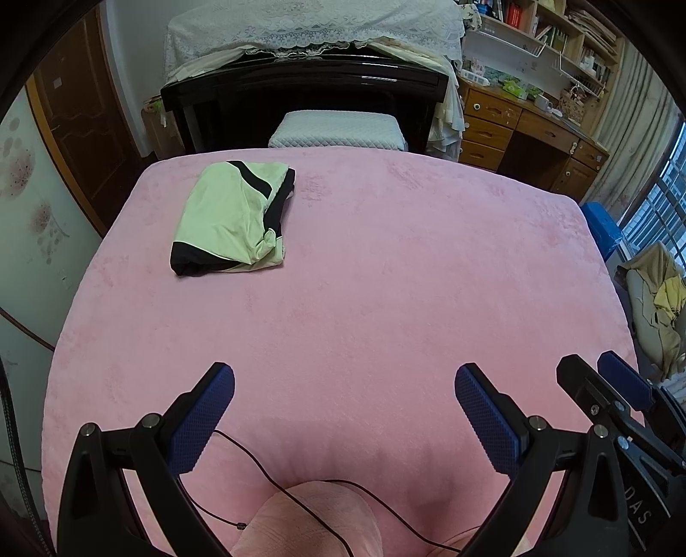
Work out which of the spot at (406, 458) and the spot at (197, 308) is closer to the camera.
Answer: spot at (406, 458)
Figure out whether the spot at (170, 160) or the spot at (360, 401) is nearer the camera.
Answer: spot at (360, 401)
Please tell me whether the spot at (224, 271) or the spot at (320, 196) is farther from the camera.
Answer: spot at (320, 196)
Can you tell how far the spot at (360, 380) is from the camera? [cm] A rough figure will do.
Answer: 39
